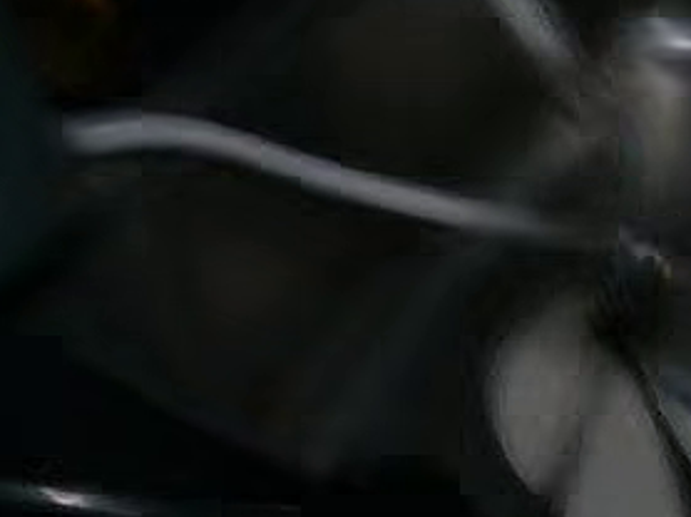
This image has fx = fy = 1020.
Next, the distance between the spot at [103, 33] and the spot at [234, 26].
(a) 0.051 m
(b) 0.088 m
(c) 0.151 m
a

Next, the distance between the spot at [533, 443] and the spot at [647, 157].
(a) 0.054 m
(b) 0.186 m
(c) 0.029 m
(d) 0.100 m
b

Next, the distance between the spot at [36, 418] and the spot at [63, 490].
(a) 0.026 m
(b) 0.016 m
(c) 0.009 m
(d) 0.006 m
a

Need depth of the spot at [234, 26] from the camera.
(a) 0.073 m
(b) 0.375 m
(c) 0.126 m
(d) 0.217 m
b

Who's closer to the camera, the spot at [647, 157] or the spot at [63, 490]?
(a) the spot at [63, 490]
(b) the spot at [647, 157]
a

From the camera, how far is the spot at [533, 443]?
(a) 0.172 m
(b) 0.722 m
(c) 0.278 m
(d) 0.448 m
d

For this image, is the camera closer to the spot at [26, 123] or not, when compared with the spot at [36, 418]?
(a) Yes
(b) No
b

